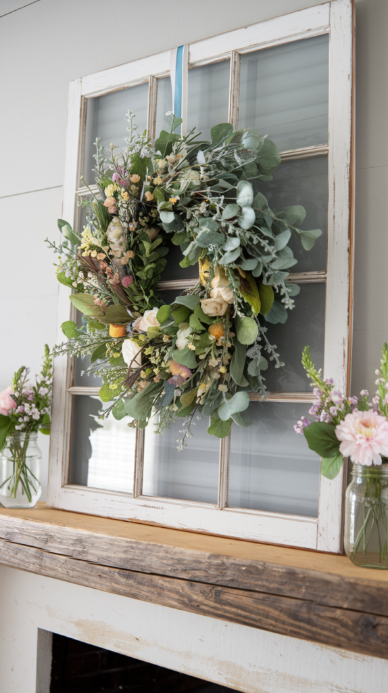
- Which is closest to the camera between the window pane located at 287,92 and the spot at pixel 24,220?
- The window pane located at 287,92, I think.
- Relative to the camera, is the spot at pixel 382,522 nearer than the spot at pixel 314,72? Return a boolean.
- True
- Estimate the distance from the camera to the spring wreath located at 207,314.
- About 1.21 m from the camera.
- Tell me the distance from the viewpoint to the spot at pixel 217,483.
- Approximately 1.30 m.
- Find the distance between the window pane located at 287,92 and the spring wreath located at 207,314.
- That's roughly 0.44 m.
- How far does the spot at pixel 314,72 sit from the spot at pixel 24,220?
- My estimate is 0.75 m.
